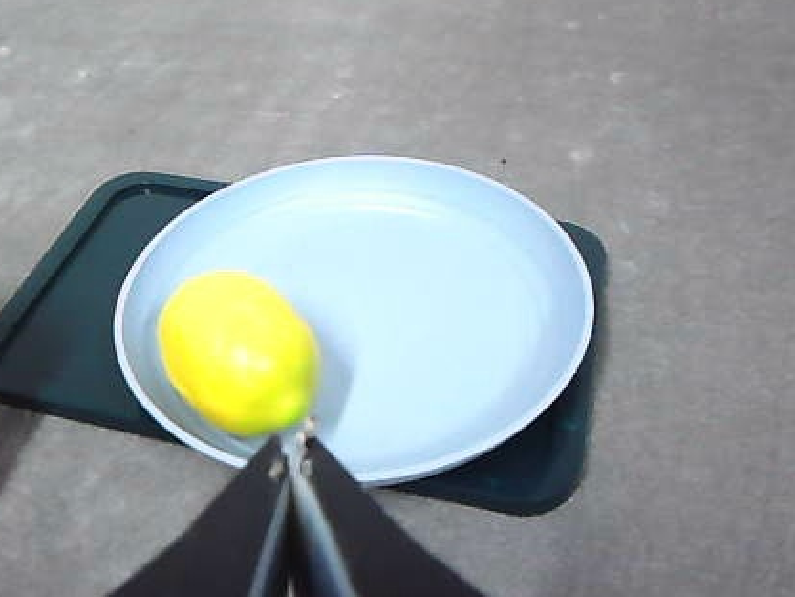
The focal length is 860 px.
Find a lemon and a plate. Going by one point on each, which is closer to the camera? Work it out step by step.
Lemon: pixel (236, 353), depth ≈ 30.6 cm
Plate: pixel (430, 293), depth ≈ 38.7 cm
Comparison: 30.6 < 38.7
Closer to the camera: lemon
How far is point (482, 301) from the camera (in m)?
0.377
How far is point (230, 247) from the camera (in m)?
0.415
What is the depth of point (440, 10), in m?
0.615
